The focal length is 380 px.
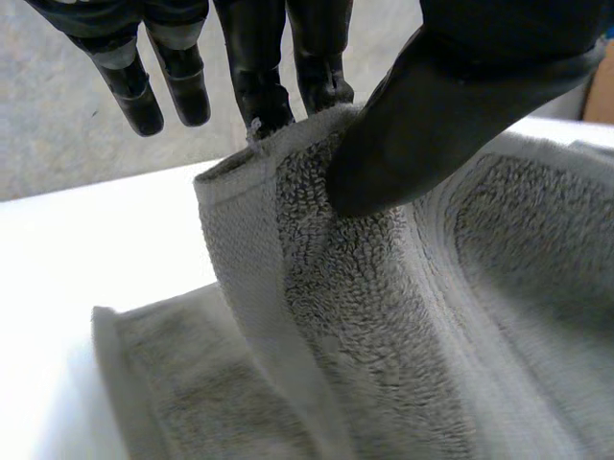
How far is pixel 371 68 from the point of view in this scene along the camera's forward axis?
767 mm

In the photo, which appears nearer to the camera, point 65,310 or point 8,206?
point 65,310

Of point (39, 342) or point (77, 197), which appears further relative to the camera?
point (77, 197)

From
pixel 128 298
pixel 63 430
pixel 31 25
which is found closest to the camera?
pixel 63 430

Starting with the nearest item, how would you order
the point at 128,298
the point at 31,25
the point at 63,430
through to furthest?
the point at 63,430
the point at 128,298
the point at 31,25

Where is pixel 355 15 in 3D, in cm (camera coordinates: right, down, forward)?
(9.0, -41.1, 70.6)

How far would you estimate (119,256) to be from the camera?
38.1 centimetres

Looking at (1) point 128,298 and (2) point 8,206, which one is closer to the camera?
(1) point 128,298

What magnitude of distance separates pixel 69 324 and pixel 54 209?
0.254 meters

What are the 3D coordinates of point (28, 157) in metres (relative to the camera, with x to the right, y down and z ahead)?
(-0.390, -0.106, 0.520)

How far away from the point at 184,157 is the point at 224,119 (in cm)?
9.4

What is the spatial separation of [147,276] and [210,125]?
1.185ft

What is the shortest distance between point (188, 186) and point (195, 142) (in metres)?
0.120

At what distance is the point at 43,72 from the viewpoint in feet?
1.631

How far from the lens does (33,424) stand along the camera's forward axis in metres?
0.231

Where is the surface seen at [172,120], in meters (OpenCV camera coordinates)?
(-0.217, -0.181, 0.601)

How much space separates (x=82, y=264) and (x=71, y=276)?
0.067 feet

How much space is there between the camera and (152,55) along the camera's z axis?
55.6 centimetres

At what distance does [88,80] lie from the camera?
52.6 cm

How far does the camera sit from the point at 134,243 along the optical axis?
403 millimetres

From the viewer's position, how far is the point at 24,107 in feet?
1.638

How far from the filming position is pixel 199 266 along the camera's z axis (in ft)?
1.233

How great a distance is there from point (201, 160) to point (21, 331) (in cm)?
41.5
